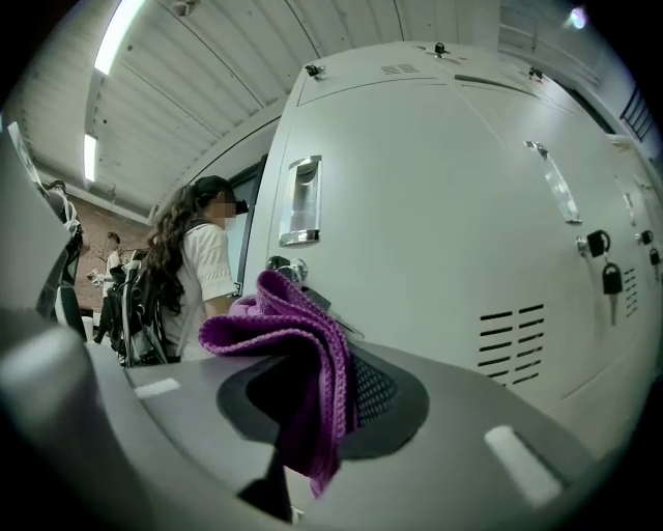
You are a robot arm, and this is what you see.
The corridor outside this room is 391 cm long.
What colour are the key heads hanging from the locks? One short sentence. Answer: The key heads are black.
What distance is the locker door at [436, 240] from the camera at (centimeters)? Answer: 10.2cm
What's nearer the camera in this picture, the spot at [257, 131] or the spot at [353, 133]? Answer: the spot at [353, 133]
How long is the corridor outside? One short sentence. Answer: The corridor outside is 391 cm long.
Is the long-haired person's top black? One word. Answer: White
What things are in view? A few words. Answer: Lockers, keys, folded fabric, people, ceiling lights
